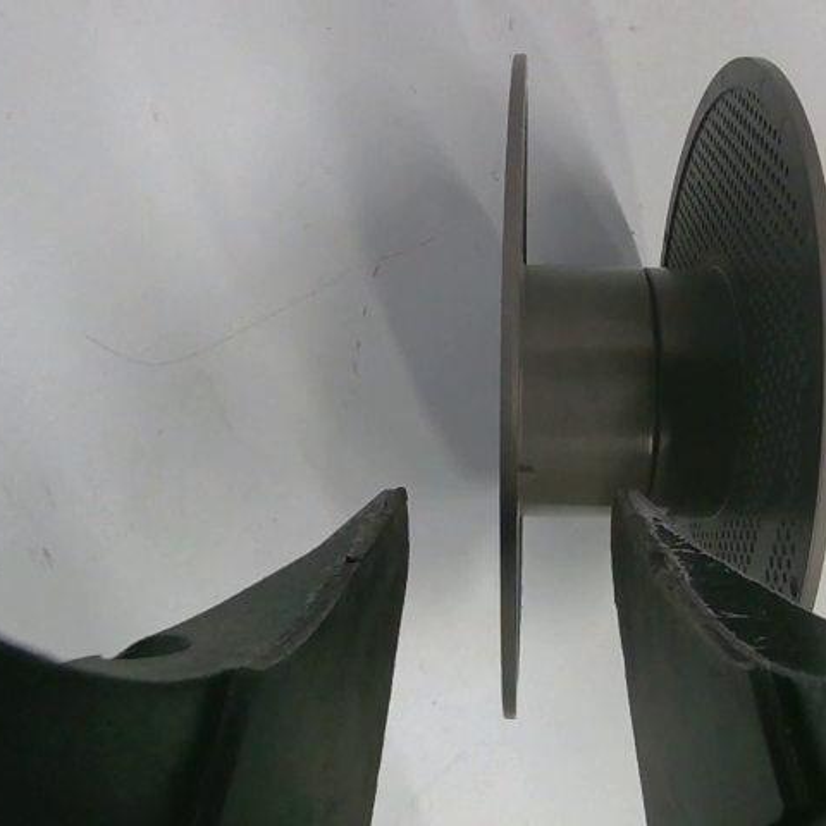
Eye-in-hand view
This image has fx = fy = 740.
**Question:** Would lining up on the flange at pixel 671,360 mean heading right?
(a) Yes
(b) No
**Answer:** (a) Yes

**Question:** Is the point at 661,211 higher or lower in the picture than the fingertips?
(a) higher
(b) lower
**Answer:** (a) higher

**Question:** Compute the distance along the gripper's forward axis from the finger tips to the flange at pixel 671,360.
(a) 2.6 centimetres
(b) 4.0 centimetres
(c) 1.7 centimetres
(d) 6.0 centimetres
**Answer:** (d) 6.0 centimetres

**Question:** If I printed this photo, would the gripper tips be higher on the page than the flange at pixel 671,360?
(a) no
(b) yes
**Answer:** (a) no

